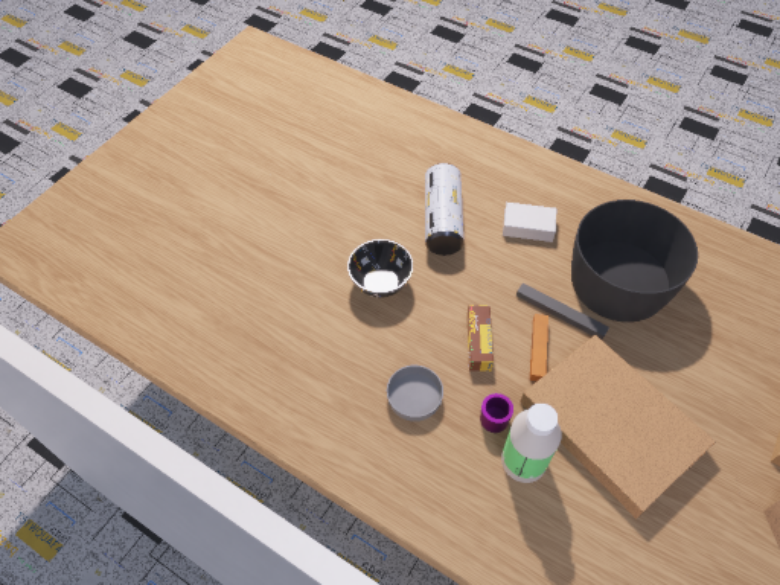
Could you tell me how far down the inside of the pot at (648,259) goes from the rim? 0.076m
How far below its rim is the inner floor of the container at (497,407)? 0.026m
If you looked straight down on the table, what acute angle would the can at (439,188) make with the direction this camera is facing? 2 deg
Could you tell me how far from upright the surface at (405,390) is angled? 90 deg
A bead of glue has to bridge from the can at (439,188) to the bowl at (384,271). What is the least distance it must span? 0.036m
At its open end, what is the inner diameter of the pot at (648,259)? 0.146m
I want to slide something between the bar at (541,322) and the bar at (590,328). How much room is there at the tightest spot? 0.014m
